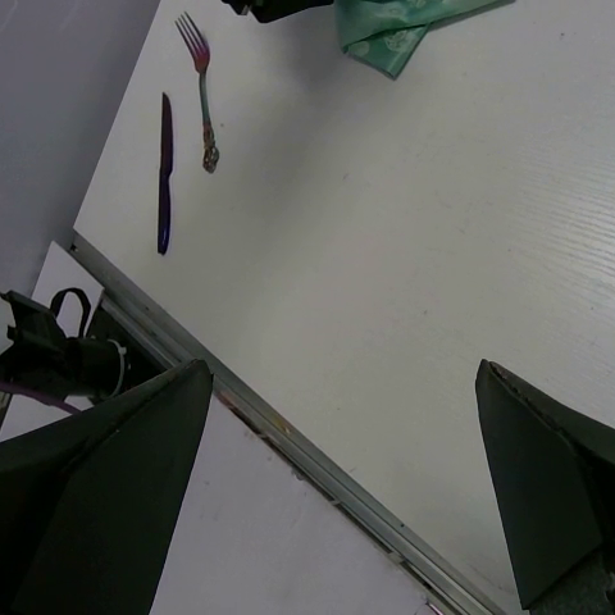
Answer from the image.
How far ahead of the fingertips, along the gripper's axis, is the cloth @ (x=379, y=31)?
About 36.3 centimetres

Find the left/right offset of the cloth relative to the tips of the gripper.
Right: 1.7 centimetres

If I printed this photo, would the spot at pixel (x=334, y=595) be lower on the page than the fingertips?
Yes

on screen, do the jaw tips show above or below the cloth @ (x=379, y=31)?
Below

